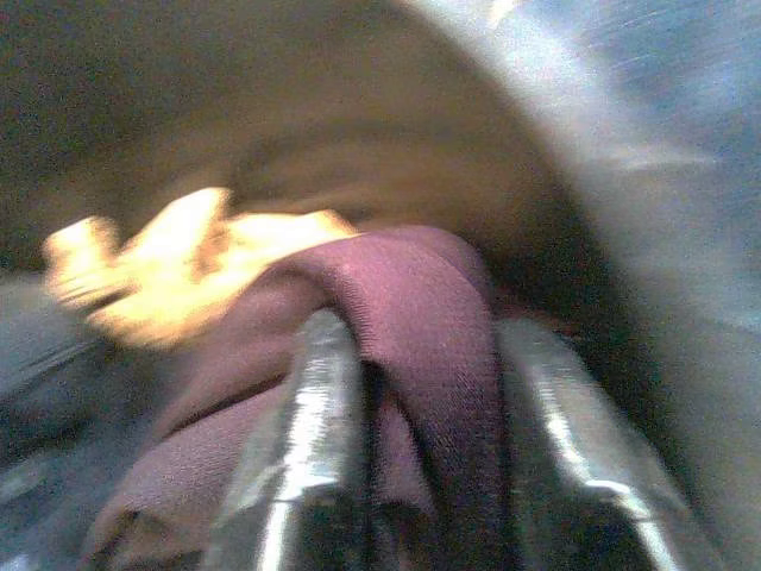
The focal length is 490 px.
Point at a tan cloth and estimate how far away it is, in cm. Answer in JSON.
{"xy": [178, 268], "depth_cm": 22.4}
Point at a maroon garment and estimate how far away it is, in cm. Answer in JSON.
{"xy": [404, 309], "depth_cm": 8.2}
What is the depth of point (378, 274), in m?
0.089
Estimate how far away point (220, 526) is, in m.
0.057
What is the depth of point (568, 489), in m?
0.059
